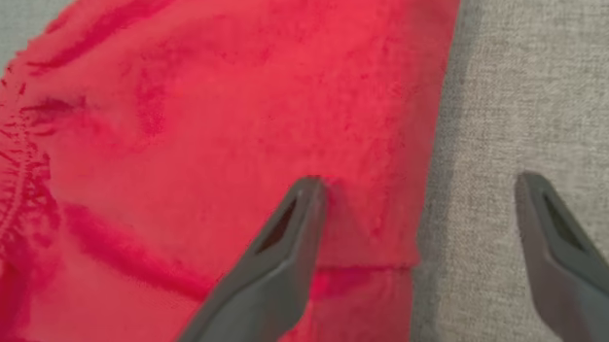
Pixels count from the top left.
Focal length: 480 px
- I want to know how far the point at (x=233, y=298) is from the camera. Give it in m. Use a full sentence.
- The point at (x=233, y=298) has a depth from the camera of 0.078 m.
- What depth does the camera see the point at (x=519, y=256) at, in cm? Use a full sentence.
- The distance between the lens and the point at (x=519, y=256) is 12.1 cm.
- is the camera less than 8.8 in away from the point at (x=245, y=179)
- Yes.
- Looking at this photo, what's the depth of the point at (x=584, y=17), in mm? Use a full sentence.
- The range from the camera to the point at (x=584, y=17) is 124 mm.
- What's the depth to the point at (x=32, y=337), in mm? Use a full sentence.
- The range from the camera to the point at (x=32, y=337) is 169 mm.
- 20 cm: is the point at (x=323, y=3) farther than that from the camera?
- No.
